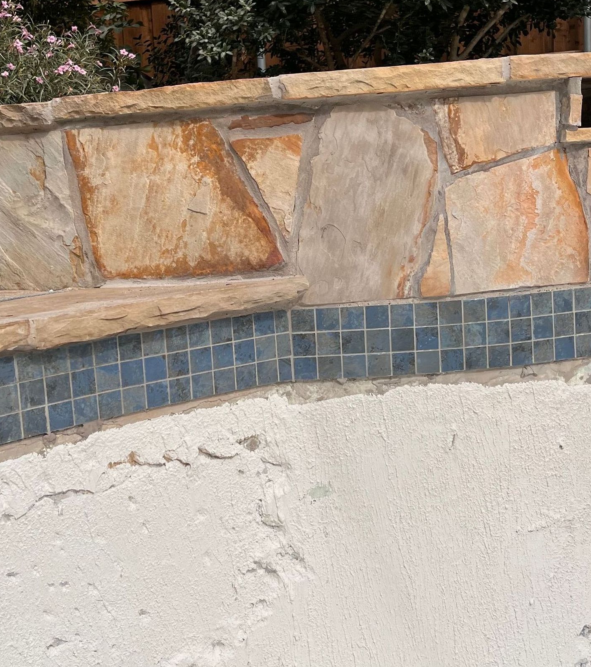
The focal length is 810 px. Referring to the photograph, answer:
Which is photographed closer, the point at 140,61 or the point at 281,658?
the point at 281,658

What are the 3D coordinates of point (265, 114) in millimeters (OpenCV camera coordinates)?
(-76, -558, 2086)

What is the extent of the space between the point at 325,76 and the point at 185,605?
135 cm

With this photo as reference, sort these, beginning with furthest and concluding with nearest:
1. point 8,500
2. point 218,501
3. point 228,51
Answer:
1. point 228,51
2. point 218,501
3. point 8,500

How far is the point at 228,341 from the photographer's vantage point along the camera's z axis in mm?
2080

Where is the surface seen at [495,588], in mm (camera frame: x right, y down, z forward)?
(552, 706, 2239)

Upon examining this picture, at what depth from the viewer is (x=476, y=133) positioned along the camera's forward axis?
2.10 meters

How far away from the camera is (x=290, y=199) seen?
2.12 metres

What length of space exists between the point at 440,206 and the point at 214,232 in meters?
0.60

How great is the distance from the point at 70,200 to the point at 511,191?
3.82 ft

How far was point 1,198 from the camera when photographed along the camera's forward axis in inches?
88.0

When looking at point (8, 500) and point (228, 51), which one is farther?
point (228, 51)

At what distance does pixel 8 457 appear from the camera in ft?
5.63

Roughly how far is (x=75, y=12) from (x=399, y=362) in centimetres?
301

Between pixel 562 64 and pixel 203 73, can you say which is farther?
pixel 203 73

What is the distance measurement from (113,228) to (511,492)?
1294mm

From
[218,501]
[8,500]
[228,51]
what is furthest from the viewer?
[228,51]

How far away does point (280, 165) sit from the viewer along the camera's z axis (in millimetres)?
2105

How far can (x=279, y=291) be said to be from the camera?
2.07m

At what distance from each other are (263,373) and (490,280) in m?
0.65

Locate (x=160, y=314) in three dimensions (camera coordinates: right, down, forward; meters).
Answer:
(-0.31, -0.04, 1.88)

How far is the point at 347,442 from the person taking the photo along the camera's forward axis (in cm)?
220

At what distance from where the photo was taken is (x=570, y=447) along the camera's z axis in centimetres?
226
